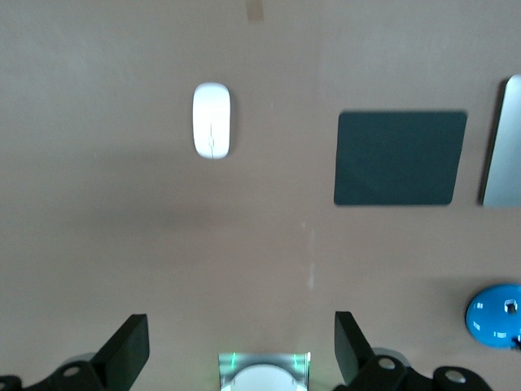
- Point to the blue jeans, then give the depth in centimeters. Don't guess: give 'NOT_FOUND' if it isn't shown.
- NOT_FOUND
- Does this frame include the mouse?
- yes
